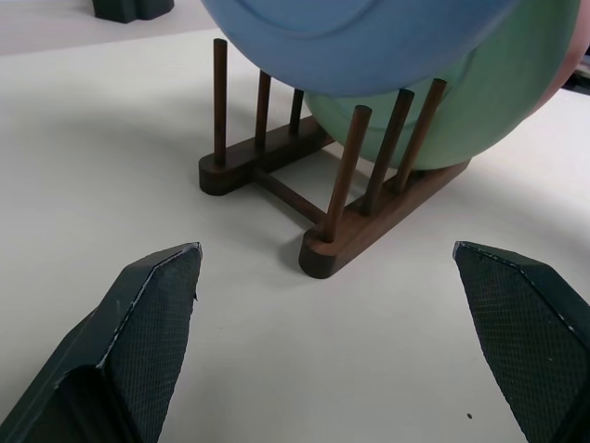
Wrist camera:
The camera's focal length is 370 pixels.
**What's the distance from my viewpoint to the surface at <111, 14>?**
491 mm

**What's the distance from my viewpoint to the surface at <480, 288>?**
90 mm

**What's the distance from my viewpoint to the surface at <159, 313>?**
73 mm

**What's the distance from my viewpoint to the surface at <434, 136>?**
227 mm

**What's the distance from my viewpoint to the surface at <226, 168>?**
241 mm

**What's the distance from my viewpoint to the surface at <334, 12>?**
148 mm

